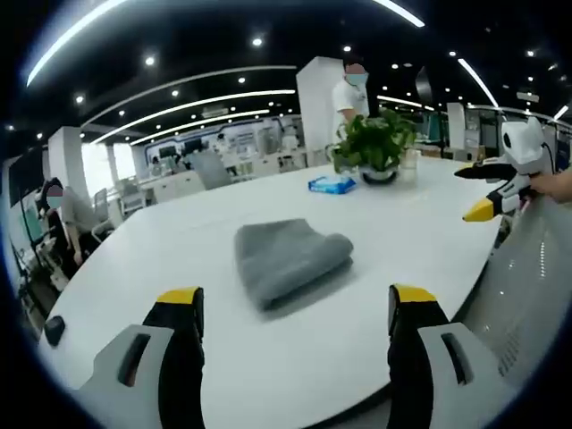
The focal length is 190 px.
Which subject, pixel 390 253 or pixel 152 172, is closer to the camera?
pixel 390 253

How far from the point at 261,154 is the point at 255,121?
2.816 meters

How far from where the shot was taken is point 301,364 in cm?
15.1

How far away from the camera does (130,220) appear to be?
2.447 feet

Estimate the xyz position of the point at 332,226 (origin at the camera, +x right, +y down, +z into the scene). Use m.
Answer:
(0.096, 0.043, 0.449)

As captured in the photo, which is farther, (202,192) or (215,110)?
(215,110)

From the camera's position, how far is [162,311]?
0.218 ft

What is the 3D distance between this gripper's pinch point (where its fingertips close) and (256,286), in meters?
0.139

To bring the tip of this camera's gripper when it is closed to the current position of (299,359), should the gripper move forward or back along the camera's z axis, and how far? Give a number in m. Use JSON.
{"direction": "forward", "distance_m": 0.033}

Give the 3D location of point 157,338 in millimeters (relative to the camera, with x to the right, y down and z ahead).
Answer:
(-55, 53, 49)

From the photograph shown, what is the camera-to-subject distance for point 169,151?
15.436 feet

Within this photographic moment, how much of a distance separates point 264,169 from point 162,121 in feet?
15.377

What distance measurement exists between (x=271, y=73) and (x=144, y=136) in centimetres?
461.4

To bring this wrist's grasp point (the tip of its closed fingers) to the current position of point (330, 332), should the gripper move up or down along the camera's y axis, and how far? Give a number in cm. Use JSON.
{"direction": "down", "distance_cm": 9.7}

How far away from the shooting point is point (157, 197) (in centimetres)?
226.2

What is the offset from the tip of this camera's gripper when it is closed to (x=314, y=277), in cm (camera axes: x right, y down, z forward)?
(3.2, 4.6, 12.9)

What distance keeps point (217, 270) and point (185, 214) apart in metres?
0.475

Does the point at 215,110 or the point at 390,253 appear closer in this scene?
the point at 390,253

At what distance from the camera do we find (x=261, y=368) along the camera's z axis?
5.83 inches

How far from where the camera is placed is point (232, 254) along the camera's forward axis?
384 millimetres

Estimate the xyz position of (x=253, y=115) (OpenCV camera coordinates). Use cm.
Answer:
(-129.0, -302.8, 558.4)

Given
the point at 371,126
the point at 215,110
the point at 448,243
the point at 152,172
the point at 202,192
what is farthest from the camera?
the point at 215,110

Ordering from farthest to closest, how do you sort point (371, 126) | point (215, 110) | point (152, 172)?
point (215, 110) > point (152, 172) > point (371, 126)

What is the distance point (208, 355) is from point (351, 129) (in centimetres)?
80.2

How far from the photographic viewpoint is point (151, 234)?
532mm

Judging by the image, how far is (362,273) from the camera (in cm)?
27.7

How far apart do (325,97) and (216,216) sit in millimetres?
3445
